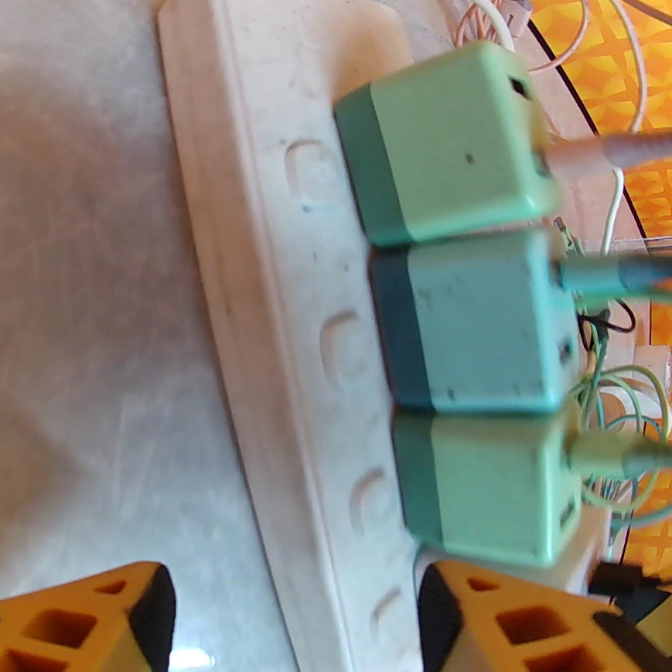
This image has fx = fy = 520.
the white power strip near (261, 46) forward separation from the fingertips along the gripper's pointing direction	0.068 m
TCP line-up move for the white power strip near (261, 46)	right by 0.003 m and up by 0.090 m
